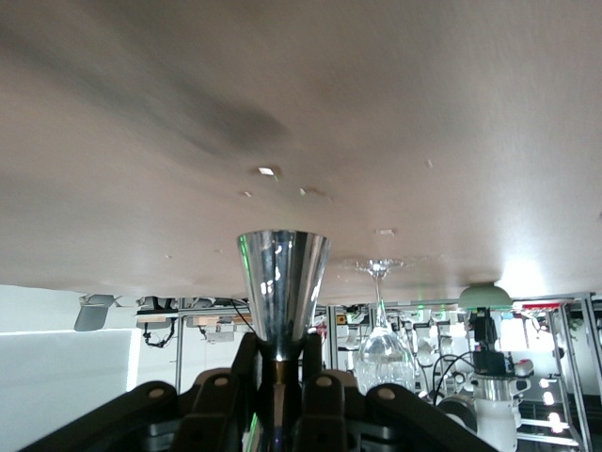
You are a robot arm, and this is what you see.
### Is it the spot at (190,112) or the spot at (530,58) that's closer to the camera?
spot at (530,58)

### Looking at this photo, is the spot at (461,434) or the spot at (361,154) farther from where the picture was taken?
spot at (361,154)

### I want the one farther from the camera, the spot at (366,194) or the spot at (248,334).
spot at (366,194)

### What's the 3D distance the spot at (461,434) to the spot at (190,112) (m)? Number only.
0.132

### What's the z-distance of the spot at (314,210) from the camera (m)? Number only.
0.257

